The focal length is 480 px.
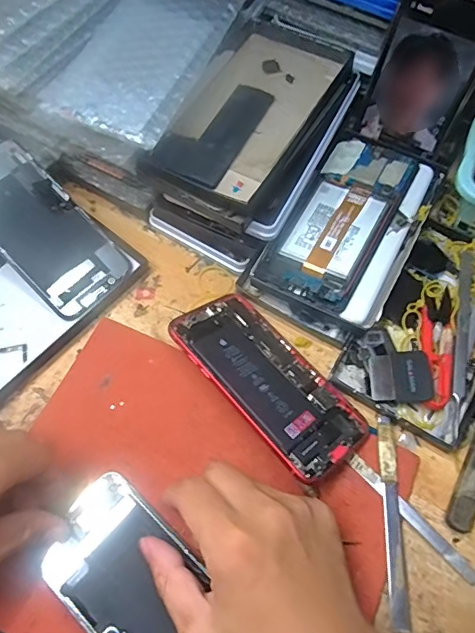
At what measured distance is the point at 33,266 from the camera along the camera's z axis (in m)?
0.37

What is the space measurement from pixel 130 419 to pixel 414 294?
0.783 ft

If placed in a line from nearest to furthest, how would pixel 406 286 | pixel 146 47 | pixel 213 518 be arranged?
pixel 213 518
pixel 146 47
pixel 406 286

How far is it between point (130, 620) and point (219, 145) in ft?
1.05

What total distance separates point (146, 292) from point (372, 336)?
0.18 metres

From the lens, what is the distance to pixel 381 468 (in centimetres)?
32.5

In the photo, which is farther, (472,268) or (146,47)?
(472,268)

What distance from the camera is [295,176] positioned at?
367 mm

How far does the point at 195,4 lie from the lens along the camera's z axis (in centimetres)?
36.2

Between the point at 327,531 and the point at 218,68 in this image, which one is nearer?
the point at 327,531

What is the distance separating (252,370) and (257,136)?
0.17m

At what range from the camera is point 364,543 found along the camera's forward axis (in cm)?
30.8

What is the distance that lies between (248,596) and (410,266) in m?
0.28

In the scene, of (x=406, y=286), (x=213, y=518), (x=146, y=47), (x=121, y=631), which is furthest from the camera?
(x=406, y=286)

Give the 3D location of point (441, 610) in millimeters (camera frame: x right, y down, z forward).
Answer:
(126, 181, 296)

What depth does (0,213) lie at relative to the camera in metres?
0.37

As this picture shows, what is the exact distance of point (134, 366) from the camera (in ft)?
1.18

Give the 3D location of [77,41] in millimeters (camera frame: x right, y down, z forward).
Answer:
(-121, -209, 366)

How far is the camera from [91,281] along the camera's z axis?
1.257 ft

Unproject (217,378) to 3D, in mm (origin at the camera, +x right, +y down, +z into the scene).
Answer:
(-13, 43, 330)

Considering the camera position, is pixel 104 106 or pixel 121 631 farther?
pixel 104 106

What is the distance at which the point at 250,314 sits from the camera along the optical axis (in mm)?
379

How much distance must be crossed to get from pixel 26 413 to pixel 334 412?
0.724ft
